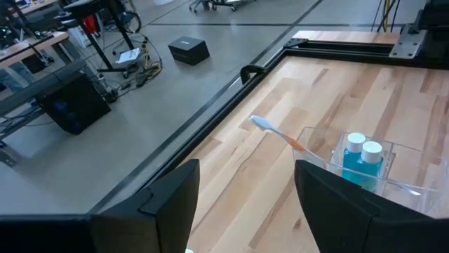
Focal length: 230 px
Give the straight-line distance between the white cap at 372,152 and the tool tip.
261 millimetres
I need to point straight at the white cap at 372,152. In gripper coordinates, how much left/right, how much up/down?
181 millimetres to the right and 75 millimetres down
